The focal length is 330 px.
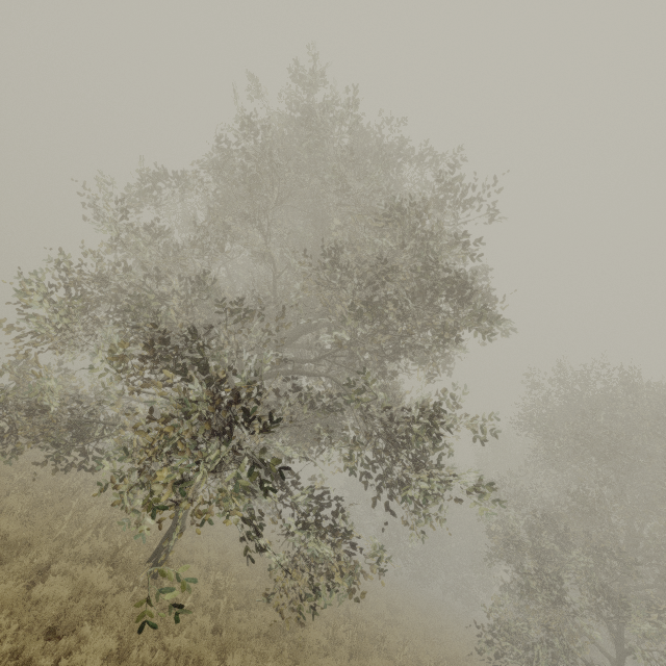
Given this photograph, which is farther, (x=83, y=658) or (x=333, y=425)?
(x=333, y=425)

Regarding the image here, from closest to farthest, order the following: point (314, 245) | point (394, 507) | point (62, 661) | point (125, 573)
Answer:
1. point (62, 661)
2. point (125, 573)
3. point (314, 245)
4. point (394, 507)

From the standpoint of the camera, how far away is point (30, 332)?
279 inches

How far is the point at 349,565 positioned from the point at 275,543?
549 inches

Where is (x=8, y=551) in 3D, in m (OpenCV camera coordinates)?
(-6.13, 4.12, 6.29)

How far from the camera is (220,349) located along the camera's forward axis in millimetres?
7816

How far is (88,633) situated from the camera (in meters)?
5.20

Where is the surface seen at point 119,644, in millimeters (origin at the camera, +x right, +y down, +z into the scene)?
(-3507, 5111, 5461)

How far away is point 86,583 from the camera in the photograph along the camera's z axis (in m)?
6.66

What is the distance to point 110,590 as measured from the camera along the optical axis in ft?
21.1

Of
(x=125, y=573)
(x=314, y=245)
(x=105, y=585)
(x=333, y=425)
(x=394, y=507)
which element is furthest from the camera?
(x=394, y=507)

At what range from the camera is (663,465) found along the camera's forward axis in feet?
44.8

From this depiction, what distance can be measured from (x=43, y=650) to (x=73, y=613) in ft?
2.01

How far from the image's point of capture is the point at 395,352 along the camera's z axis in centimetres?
876

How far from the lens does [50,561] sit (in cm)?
688

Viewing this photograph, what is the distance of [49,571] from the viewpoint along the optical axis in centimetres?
664

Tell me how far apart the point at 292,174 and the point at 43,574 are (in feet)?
37.1

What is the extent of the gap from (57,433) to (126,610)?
190 inches

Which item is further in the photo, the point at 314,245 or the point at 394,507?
the point at 394,507

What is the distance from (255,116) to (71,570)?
11.7 metres

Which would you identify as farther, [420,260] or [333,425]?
[333,425]

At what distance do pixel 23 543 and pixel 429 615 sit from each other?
80.9 ft

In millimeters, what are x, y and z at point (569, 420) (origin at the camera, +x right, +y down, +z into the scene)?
(12186, 4526, 17141)
